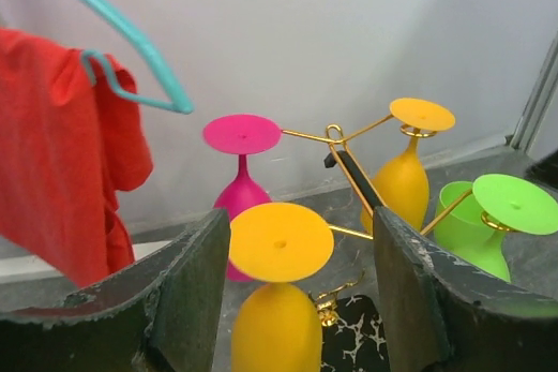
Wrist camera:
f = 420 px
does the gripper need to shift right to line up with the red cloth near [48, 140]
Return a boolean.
false
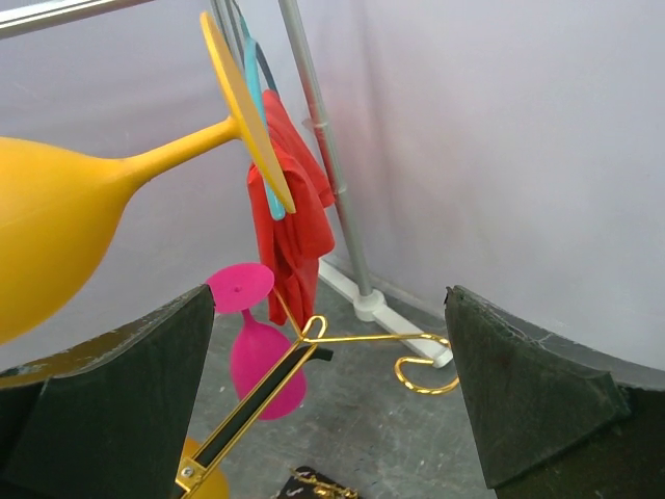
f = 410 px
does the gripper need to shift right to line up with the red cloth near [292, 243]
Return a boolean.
false
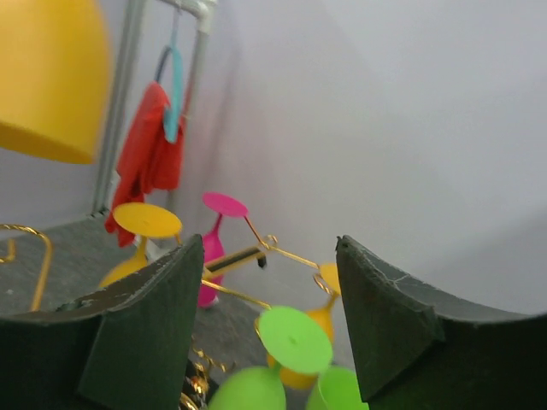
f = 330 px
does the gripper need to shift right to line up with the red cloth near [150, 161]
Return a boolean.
false
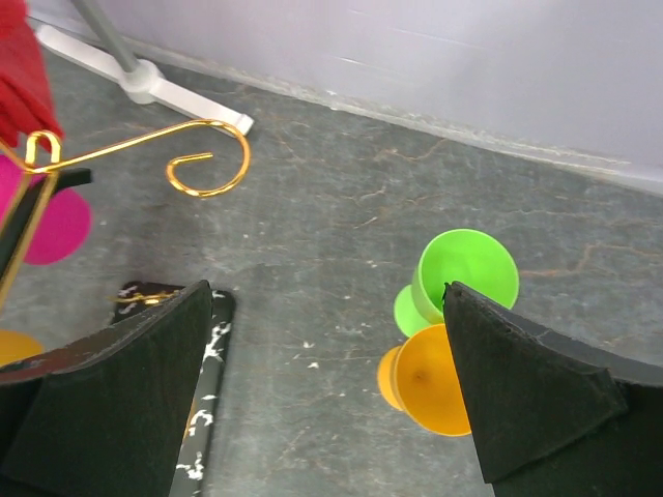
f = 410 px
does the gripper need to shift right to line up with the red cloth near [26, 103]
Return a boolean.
false
